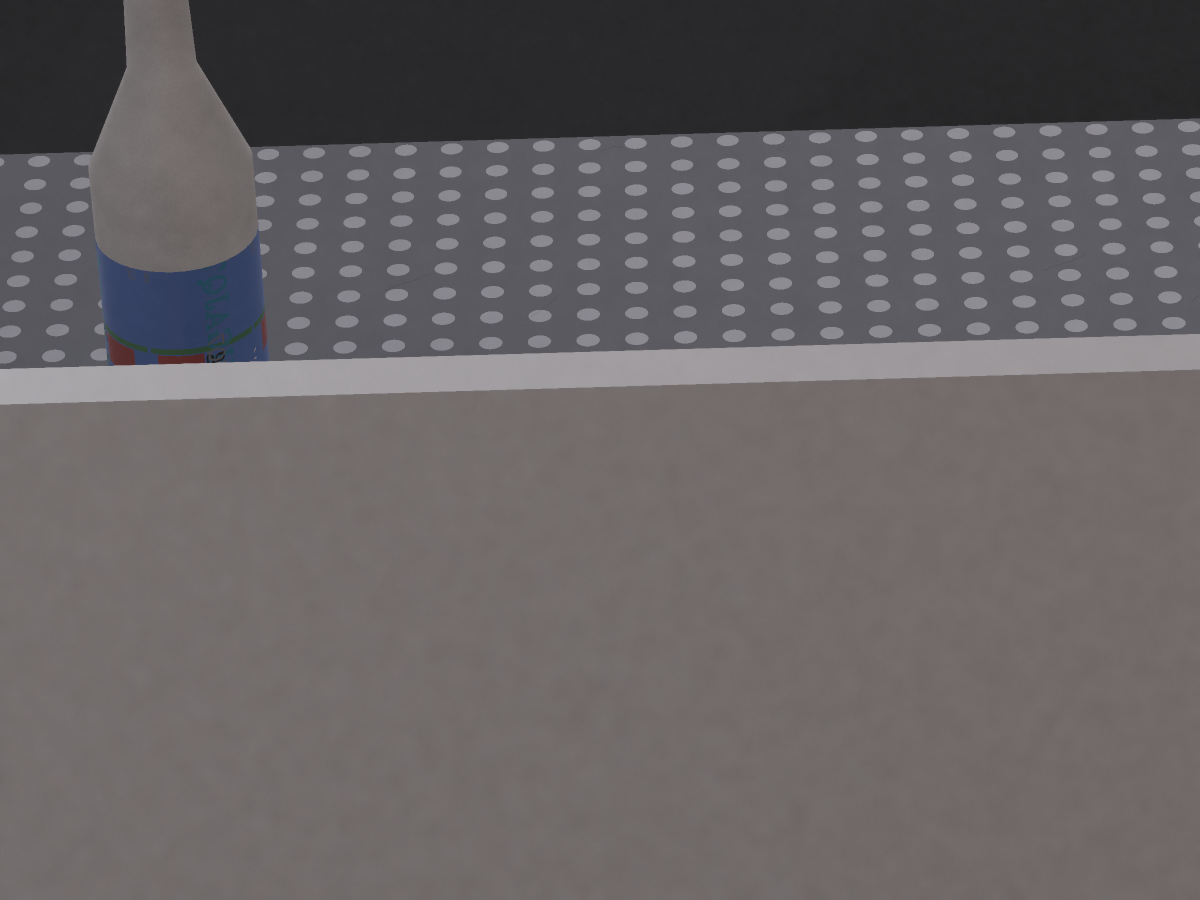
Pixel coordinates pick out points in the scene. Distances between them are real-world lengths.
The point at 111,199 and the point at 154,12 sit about 0.1 m from each other.
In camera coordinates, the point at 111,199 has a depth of 2.5 m.
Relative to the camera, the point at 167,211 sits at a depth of 2.5 m.
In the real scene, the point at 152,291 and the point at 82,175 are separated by 0.4 m, point to point.
